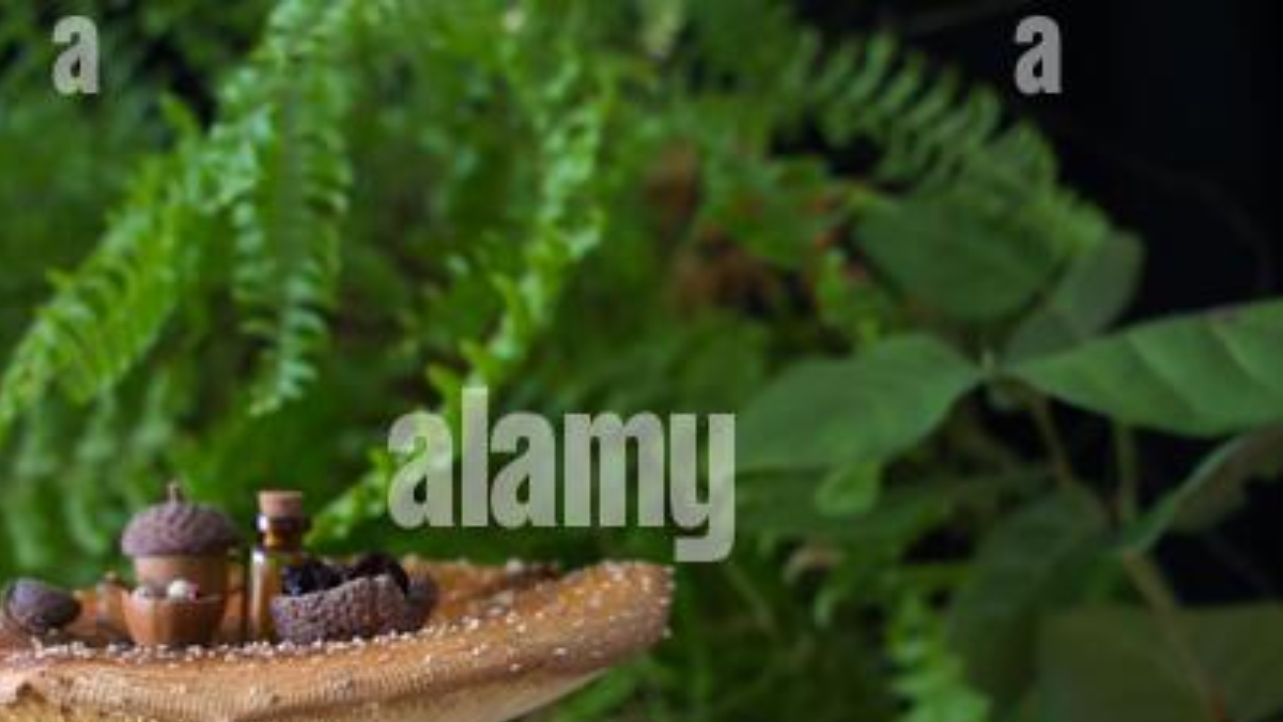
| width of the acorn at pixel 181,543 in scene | 0.7 inches. |
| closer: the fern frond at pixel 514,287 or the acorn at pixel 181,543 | The acorn. |
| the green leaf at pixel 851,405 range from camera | 22.4 inches. |
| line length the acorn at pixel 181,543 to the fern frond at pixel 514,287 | 4.5 inches. |
